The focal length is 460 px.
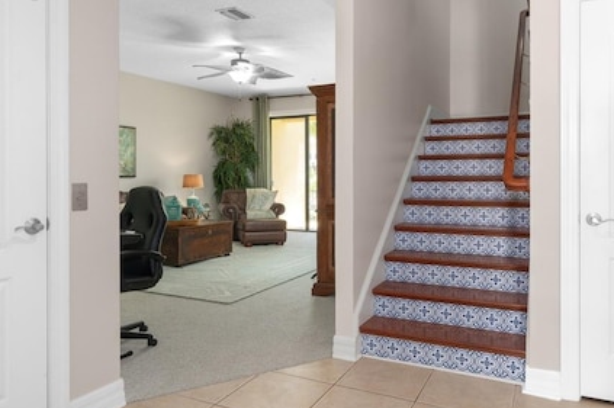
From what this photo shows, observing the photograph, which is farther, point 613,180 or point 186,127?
point 186,127

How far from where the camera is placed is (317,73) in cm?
774

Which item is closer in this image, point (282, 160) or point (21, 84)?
point (21, 84)

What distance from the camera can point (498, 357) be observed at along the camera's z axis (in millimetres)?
2613

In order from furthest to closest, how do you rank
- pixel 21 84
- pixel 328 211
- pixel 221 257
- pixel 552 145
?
pixel 221 257
pixel 328 211
pixel 552 145
pixel 21 84

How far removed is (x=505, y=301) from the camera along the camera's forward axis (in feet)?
9.10

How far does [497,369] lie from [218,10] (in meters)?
4.28

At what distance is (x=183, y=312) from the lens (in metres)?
4.09

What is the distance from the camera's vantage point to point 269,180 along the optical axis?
9770 millimetres

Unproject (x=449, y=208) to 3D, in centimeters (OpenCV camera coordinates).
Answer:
(112, 3, 355)

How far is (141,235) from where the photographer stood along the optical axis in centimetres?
358

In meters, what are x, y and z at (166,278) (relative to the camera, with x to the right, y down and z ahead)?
(-1.61, 0.84, 5.44)

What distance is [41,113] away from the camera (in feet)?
6.82

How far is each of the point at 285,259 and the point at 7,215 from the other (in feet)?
15.7

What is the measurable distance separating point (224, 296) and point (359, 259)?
1978mm

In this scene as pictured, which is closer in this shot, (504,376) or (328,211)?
(504,376)

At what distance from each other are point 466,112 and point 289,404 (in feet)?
13.3

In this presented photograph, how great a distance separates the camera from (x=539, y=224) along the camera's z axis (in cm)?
241

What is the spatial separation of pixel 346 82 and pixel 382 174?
2.69 ft

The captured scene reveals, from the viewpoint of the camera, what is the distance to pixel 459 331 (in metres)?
2.83

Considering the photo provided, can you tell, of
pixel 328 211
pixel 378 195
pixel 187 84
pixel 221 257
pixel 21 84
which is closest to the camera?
pixel 21 84

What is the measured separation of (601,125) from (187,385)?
2.65 metres

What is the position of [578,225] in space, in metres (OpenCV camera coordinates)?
(1.42, 0.11, 2.33)
